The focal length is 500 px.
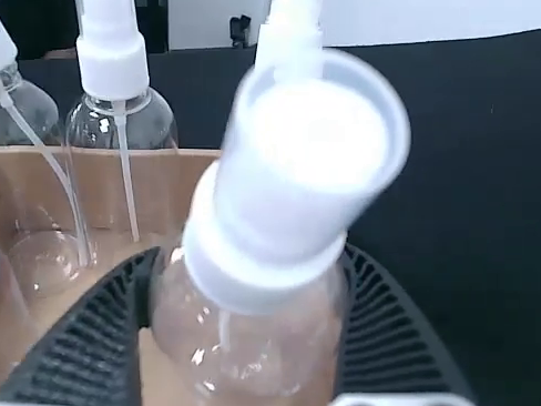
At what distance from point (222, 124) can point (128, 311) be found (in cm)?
23.4

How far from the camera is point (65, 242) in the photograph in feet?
0.752

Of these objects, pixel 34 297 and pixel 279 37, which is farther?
pixel 34 297

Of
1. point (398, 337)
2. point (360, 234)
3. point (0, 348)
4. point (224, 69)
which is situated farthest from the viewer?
point (224, 69)

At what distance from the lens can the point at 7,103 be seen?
6.53 inches

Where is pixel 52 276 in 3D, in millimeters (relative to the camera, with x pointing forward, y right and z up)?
(225, -98, -33)

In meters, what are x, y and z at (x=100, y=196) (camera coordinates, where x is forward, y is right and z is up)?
(0.196, -0.067, 0.002)

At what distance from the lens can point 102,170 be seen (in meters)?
0.184

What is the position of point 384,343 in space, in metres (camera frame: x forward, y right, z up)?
(0.096, 0.021, -0.026)

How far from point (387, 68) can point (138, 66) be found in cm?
27.6

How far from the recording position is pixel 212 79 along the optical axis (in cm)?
36.1

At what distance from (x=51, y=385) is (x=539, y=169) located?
318 millimetres

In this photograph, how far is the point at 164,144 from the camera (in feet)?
0.613

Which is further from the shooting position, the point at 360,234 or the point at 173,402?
the point at 360,234

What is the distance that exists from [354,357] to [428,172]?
0.235 metres

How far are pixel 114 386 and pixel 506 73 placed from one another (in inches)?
15.93

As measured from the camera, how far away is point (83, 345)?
0.304 ft

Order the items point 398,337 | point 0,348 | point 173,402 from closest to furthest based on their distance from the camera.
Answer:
1. point 398,337
2. point 0,348
3. point 173,402

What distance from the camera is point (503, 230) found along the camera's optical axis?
0.919ft

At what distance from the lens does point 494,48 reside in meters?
0.430

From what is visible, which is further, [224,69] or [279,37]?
[224,69]

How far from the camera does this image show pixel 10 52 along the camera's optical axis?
0.517 ft

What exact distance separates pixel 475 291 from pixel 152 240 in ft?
0.507
